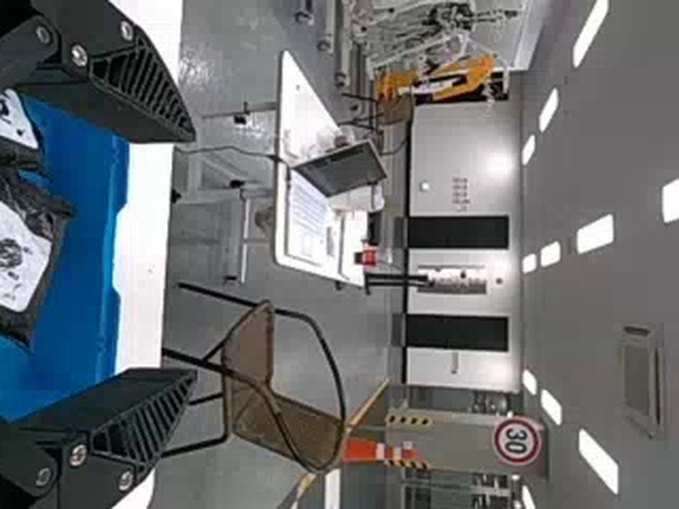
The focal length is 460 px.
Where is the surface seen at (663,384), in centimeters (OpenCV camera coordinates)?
(242.6, 98.0, 334.2)

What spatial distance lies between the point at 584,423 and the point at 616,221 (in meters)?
2.447

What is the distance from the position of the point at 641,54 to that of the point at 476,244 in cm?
506.3

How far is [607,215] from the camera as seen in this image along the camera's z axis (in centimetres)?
461.5

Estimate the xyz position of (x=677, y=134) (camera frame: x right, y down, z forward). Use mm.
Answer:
(2437, -866, 3197)

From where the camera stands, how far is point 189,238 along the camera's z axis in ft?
6.782

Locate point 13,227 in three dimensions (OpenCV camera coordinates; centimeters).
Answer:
(-23.9, -2.0, 34.5)

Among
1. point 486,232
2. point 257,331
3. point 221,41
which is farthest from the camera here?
point 486,232

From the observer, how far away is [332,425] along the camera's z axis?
182.7 centimetres

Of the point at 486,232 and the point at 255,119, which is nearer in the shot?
the point at 255,119

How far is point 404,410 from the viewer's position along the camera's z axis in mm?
8076

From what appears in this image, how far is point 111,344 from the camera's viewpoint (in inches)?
17.50

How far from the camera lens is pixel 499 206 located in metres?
8.432

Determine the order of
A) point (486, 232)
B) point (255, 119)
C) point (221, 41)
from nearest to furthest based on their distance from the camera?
point (221, 41) → point (255, 119) → point (486, 232)

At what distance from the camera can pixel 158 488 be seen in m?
1.900

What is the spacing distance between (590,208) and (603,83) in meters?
1.354

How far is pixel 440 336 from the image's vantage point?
930.7 centimetres

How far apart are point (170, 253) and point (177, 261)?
0.188 feet

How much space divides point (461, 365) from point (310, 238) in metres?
8.544

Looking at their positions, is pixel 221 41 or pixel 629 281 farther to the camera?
pixel 629 281

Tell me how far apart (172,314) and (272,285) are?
1146mm

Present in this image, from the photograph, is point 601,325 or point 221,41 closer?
point 221,41

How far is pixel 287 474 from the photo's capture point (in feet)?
11.123
